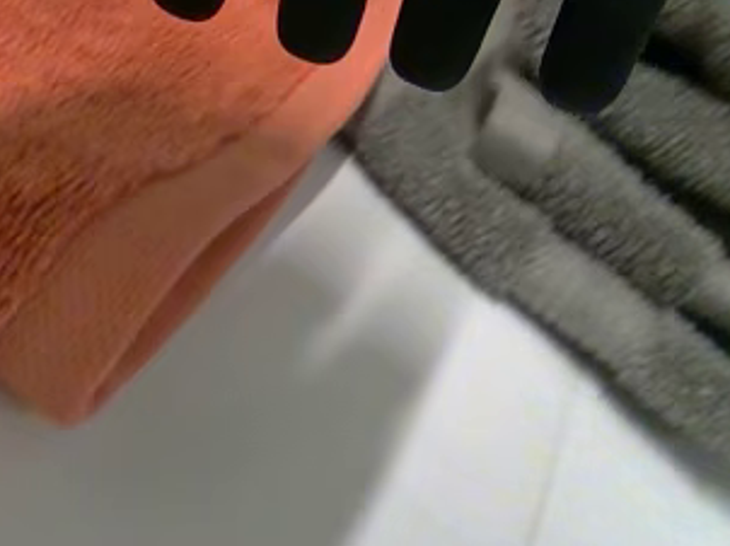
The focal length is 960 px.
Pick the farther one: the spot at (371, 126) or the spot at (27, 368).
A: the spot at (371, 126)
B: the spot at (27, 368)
A
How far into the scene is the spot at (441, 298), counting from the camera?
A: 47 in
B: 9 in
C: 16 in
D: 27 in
B
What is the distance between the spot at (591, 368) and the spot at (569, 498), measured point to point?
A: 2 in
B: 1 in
A
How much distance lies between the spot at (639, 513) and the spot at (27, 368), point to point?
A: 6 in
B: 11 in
A
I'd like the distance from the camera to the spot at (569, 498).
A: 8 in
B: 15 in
A
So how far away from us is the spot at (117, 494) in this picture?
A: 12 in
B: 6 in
B
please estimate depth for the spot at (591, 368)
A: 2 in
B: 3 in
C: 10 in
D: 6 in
C
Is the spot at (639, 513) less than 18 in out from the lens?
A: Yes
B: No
A
